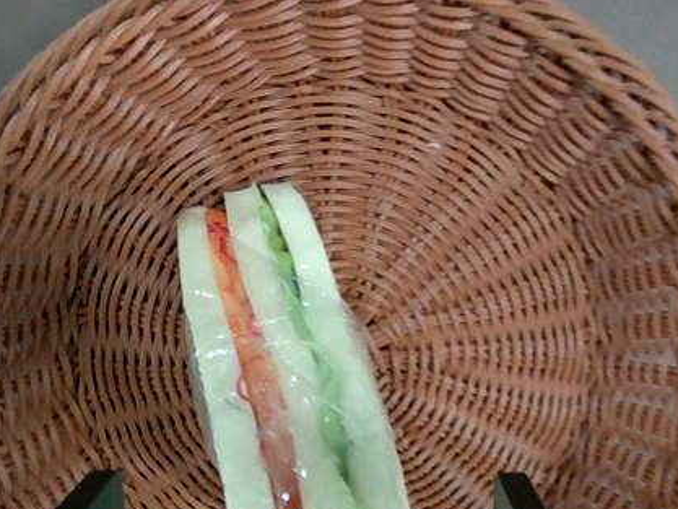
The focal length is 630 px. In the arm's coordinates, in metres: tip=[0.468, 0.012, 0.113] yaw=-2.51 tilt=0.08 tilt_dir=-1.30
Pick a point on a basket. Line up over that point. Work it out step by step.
Basket: at (509, 187)
Spot straight below the gripper: (314, 472)
Error right in the picture ≈ 0.075 m
Error up in the picture ≈ 0.081 m
Picture right, in the arm's axes = (cos(yaw), sin(yaw)) = (cos(-2.51), sin(-2.51)) = (-0.807, -0.590)
Picture up, in the arm's axes = (-sin(yaw), cos(yaw)) = (0.590, -0.807)
Move = error right · picture right + error up · picture up = 0.075 · (-0.807, -0.590) + 0.081 · (0.590, -0.807) = (-0.013, -0.110) m
Goal = tip + move = (0.468, 0.012) + (-0.013, -0.110) = (0.455, -0.098) m
Distance to move = √((-0.013)² + (-0.110)²) = 0.111 m
Lined up to begin with (within 0.02 m)? 0.111 ≥ 0.02, so no
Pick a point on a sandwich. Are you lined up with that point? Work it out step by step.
Sandwich: at (285, 391)
Spot straight below the gripper: (314, 472)
Error right in the picture ≈ -0.009 m
Error up in the picture ≈ 0.018 m
Picture right, in the arm's axes = (cos(yaw), sin(yaw)) = (cos(-2.51), sin(-2.51)) = (-0.807, -0.590)
Picture up, in the arm's axes = (-sin(yaw), cos(yaw)) = (0.590, -0.807)
Move = error right · picture right + error up · picture up = -0.009 · (-0.807, -0.590) + 0.018 · (0.590, -0.807) = (0.018, -0.009) m
Goal = tip + move = (0.468, 0.012) + (0.018, -0.009) = (0.486, 0.003) m
Distance to move = √(0.018² + (-0.009)²) = 0.02012 m
Lined up (within 0.02 m)? 0.02012 ≥ 0.02, so no
